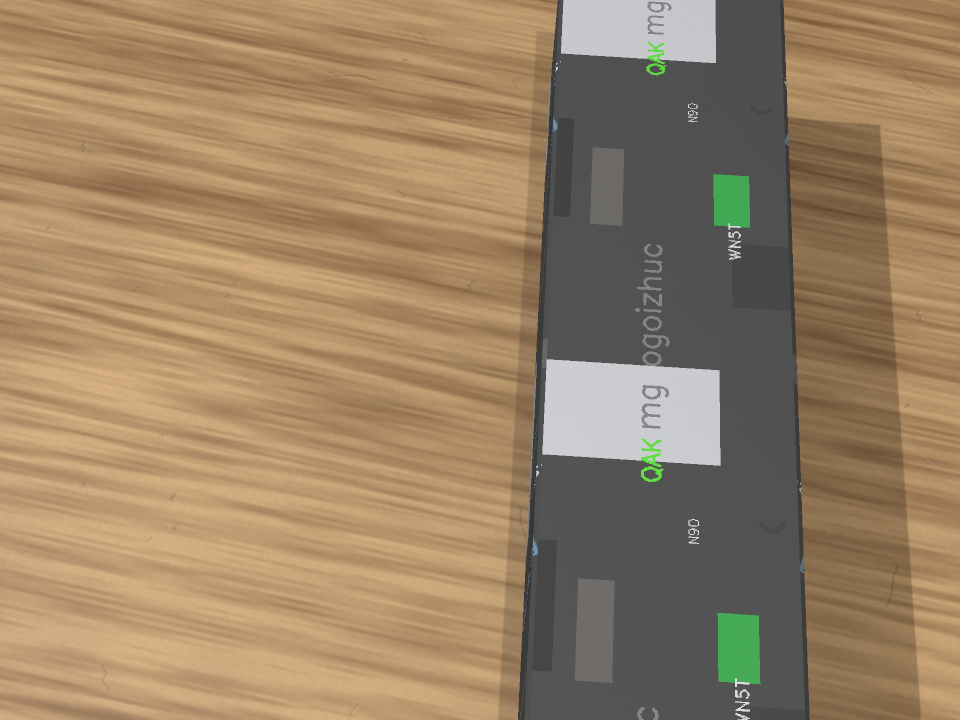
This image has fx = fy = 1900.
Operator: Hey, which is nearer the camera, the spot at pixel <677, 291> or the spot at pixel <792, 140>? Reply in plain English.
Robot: The nearer to the camera, of the spot at pixel <677, 291> and the spot at pixel <792, 140>, is the spot at pixel <677, 291>.
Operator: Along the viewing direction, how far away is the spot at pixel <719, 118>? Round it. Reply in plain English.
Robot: The distance between the camera and the spot at pixel <719, 118> comes out to 35 cm.
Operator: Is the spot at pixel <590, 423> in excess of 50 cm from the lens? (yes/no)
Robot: No
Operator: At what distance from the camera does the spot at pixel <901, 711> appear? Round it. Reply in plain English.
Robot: Looking through the camera, the spot at pixel <901, 711> is about 33 cm away.
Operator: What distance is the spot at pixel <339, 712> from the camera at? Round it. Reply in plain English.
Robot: The camera sees the spot at pixel <339, 712> at a depth of 32 cm.
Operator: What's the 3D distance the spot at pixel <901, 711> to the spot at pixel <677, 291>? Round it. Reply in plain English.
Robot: The distance of the spot at pixel <901, 711> from the spot at pixel <677, 291> is about 8 cm.
